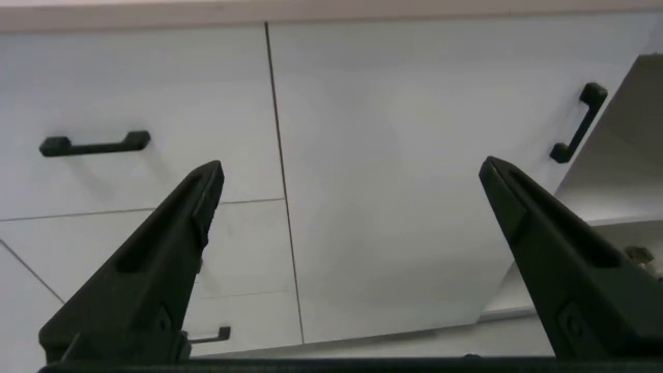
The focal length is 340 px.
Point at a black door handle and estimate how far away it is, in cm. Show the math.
Location: (56, 146)
Edge pixels: (39, 147), (149, 140)
Size in pixels = √((149 - 39)² + (147 - 140)²) = 110 px
Actual size ≈ 10.7 cm
Distance from the camera = focal length · actual size / size in pixels = 340 · 10.7 / 110 = 33.1 cm
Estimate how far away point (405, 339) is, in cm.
83.3
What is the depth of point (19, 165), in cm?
37.0
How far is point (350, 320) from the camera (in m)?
0.682
